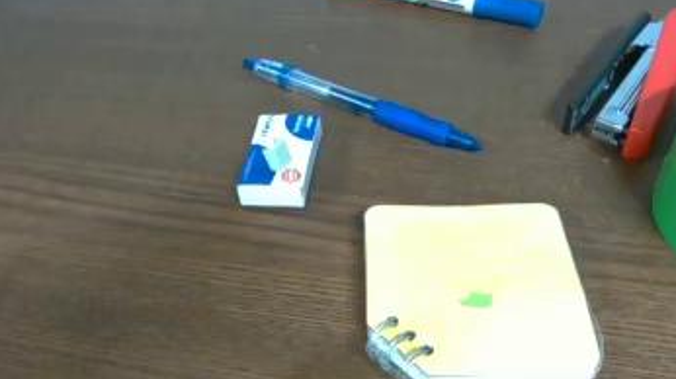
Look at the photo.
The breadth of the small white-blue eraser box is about 3.1 centimetres.
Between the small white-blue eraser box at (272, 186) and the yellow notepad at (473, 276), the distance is 9.8 centimetres.
